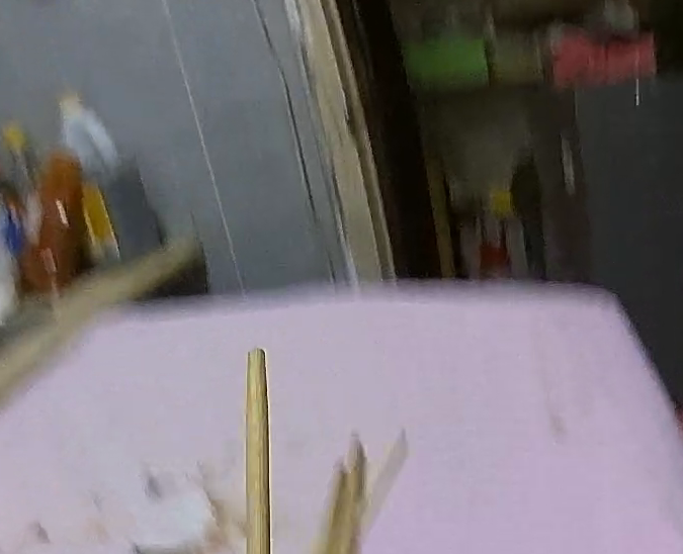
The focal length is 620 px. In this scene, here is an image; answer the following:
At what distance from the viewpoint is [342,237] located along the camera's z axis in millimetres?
854

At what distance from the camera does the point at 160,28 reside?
2.593 feet

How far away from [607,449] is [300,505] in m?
0.15

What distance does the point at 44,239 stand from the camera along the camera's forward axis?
0.77 metres

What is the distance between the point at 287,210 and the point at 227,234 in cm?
9.6

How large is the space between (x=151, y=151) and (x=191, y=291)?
0.710 ft

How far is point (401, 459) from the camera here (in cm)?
29.4

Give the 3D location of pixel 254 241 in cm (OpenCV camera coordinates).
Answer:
(-12.0, -5.2, 87.3)

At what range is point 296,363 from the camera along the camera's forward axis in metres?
0.41

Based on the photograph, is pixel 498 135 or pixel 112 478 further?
pixel 498 135

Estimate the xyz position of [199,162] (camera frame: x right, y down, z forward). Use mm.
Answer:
(-190, -165, 848)

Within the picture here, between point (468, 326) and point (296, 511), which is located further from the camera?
point (468, 326)

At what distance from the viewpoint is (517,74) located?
1.89 meters

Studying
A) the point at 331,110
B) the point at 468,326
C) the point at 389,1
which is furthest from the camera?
the point at 389,1

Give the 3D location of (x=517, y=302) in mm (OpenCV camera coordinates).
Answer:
(132, 15, 457)

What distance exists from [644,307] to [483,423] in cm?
96.2

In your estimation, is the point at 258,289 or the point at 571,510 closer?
the point at 571,510

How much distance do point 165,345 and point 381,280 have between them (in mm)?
429

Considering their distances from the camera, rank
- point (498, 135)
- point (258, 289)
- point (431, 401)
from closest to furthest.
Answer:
point (431, 401), point (258, 289), point (498, 135)

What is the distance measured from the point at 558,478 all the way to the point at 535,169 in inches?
54.66

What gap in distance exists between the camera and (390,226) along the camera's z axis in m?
0.91

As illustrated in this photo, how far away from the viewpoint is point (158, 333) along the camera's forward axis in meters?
0.53

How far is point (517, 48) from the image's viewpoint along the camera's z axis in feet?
6.10
